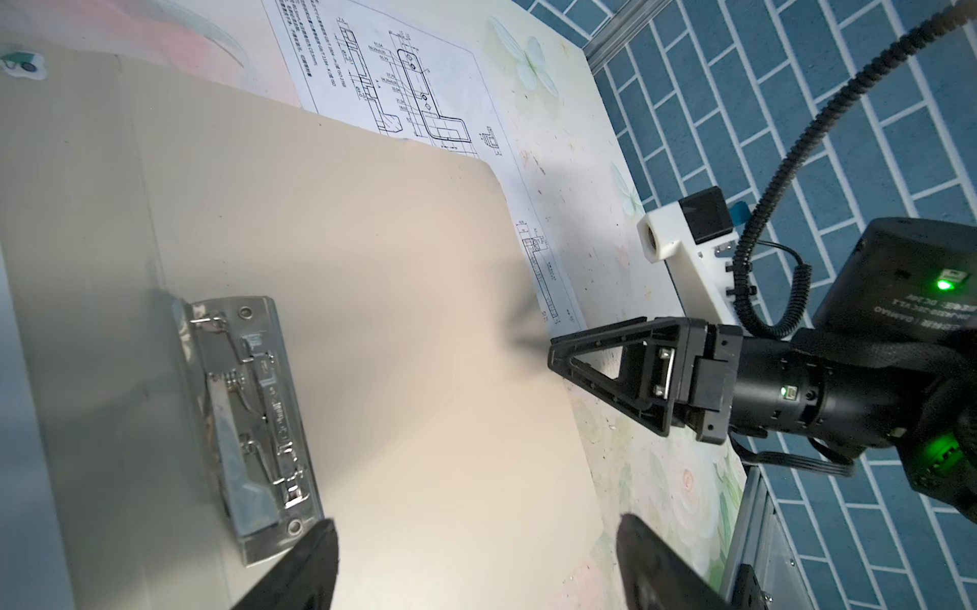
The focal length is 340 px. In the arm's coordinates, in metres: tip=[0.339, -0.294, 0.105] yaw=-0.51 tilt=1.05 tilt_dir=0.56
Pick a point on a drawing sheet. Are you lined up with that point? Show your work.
Drawing sheet: pixel (402, 84)
Spot straight below the gripper: (348, 511)
Error right in the picture ≈ 0.000 m
Error up in the picture ≈ 0.270 m
Picture right, in the arm's axes = (cos(yaw), sin(yaw)) = (cos(-0.51), sin(-0.51)) = (0.873, -0.488)
Picture up, in the arm's axes = (-sin(yaw), cos(yaw)) = (0.488, 0.873)
Move = error right × picture right + error up × picture up = 0.000 × (0.873, -0.488) + 0.270 × (0.488, 0.873) = (0.132, 0.236) m
New position = tip + move = (0.339, -0.294) + (0.132, 0.236) = (0.471, -0.058) m
Distance to move = √(0.132² + 0.236²) = 0.270 m
Lined up (within 0.02 m)? 0.270 ≥ 0.02, so no
